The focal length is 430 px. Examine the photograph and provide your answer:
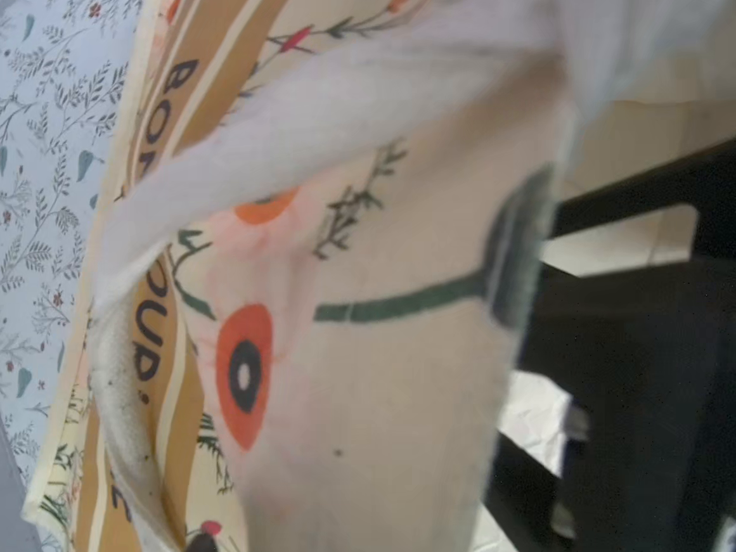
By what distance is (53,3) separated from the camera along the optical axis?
16.59 inches

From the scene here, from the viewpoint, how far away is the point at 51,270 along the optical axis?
0.402 m

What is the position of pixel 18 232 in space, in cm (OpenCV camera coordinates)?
(-38.0, -4.5, 41.5)

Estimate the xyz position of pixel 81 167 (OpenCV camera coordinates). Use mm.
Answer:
(-290, -103, 400)

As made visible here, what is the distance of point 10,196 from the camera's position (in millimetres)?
420

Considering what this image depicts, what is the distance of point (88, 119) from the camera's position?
1.318 feet

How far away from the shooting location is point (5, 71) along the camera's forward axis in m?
0.432

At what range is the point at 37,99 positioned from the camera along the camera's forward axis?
0.419m

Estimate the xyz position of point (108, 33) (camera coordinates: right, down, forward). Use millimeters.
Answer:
(-256, -222, 403)

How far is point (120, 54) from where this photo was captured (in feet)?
1.305

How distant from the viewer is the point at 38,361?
39.8 centimetres

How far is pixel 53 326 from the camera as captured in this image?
39.7cm
